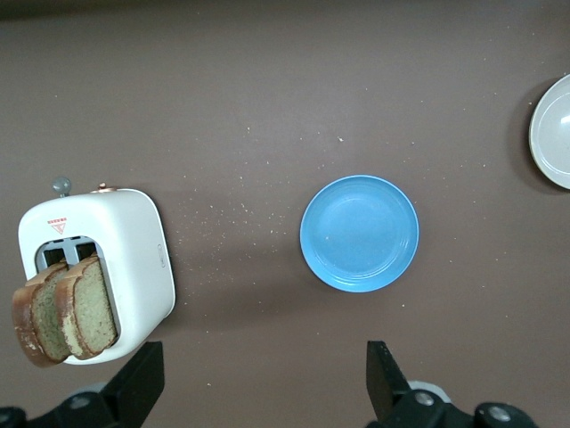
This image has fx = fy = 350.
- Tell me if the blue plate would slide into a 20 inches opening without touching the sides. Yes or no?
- Yes.
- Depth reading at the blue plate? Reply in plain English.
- It's 23.2 inches away.
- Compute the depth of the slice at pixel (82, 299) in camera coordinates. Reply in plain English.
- About 15.2 inches.
